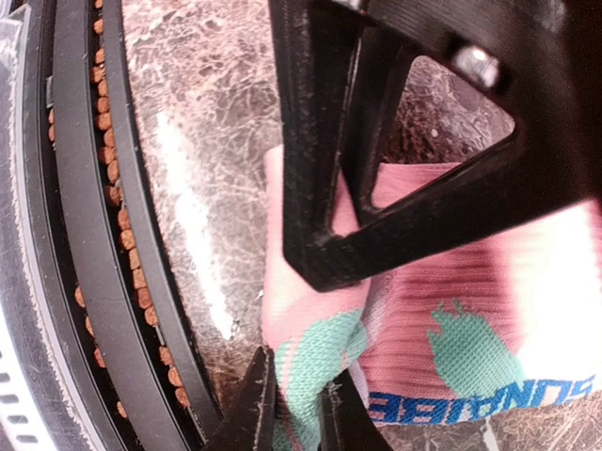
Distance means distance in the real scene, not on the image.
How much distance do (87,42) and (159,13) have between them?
0.117 ft

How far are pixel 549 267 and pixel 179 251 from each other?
0.118 m

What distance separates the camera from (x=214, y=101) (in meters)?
0.106

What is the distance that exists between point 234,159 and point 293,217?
0.046 metres

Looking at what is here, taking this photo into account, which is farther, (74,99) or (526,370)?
(74,99)

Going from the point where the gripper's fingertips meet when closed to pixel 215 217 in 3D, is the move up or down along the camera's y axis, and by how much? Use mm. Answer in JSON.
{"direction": "up", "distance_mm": 33}

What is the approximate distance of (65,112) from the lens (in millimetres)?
106

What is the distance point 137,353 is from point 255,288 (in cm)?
5.1

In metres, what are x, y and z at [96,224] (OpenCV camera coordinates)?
(-0.072, -0.001, 0.104)

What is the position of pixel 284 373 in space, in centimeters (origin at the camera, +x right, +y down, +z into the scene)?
(-0.2, 3.3, 6.7)

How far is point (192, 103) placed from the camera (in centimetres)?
10.6

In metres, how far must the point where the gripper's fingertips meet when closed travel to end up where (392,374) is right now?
0.032

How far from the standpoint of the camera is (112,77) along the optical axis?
0.350 feet

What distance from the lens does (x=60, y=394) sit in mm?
97

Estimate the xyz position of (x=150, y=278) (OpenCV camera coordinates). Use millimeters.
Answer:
(-49, 18, 104)

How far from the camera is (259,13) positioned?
0.107 meters

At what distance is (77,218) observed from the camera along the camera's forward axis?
104 mm

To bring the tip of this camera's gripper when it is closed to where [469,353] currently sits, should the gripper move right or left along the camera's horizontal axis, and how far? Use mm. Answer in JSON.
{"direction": "right", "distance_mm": 50}

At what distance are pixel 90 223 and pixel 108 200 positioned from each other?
1.1cm

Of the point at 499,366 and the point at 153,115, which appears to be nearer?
the point at 499,366

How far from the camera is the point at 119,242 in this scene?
0.352 feet

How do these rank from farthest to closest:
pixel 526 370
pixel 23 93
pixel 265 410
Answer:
1. pixel 23 93
2. pixel 526 370
3. pixel 265 410

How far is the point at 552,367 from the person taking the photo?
0.231 ft

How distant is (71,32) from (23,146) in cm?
5.7

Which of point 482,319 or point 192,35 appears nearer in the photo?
point 482,319

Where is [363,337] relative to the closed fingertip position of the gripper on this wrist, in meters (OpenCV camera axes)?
(0.019, 0.001, 0.004)

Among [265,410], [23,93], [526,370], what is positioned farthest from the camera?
[23,93]
